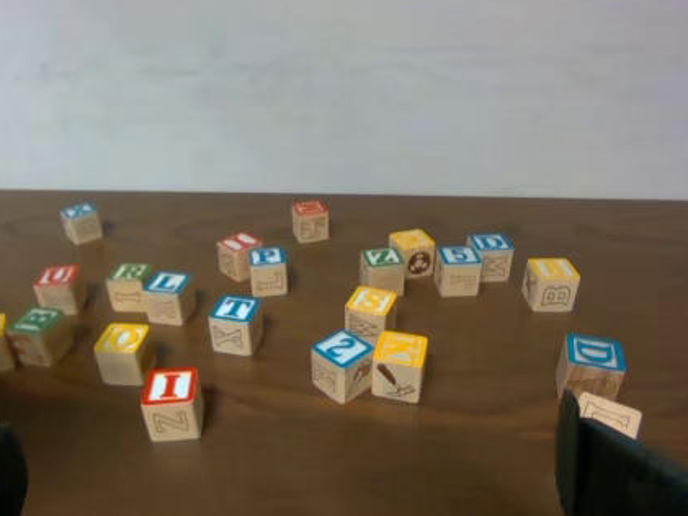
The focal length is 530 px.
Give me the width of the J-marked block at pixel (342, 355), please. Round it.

About 4 cm, judging by the image.

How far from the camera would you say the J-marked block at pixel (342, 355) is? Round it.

32 cm or so.

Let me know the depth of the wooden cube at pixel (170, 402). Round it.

The depth is 30 cm.

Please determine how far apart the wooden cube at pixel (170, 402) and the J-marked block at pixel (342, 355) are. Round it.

approx 10 cm

